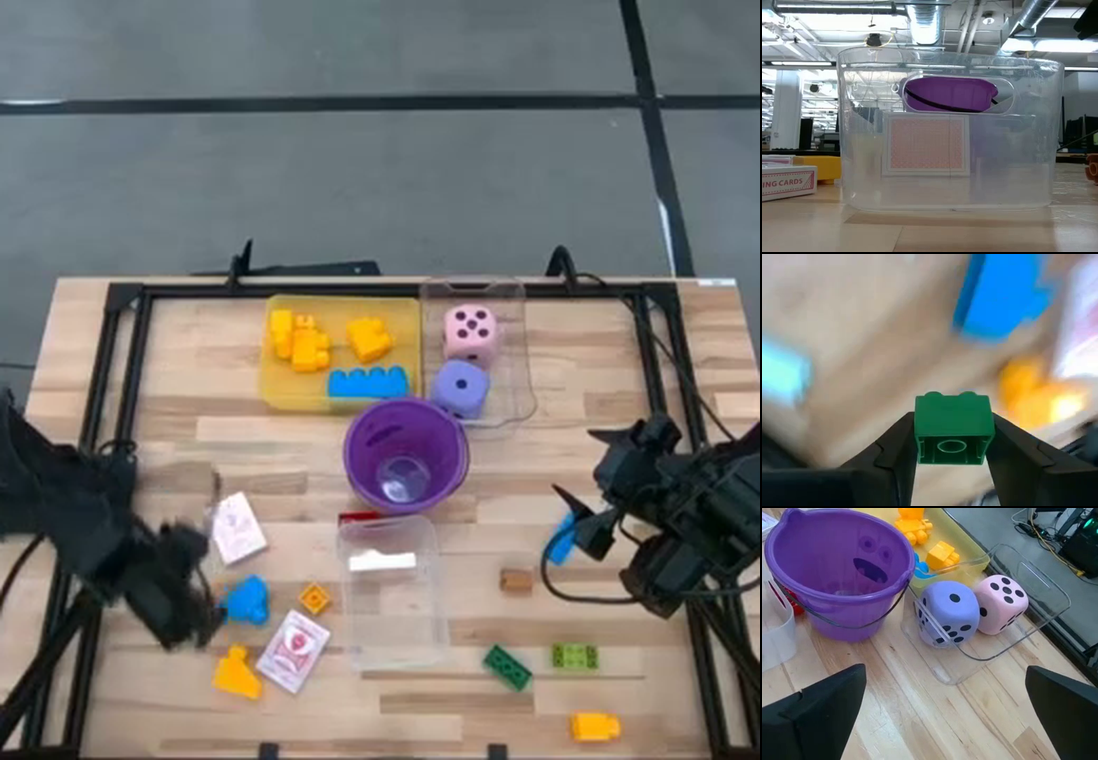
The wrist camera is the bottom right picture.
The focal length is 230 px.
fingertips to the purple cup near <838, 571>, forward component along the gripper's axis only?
28.0 centimeters in the pointing direction.
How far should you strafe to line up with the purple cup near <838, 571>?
I'd say 15.1 centimeters to the left.
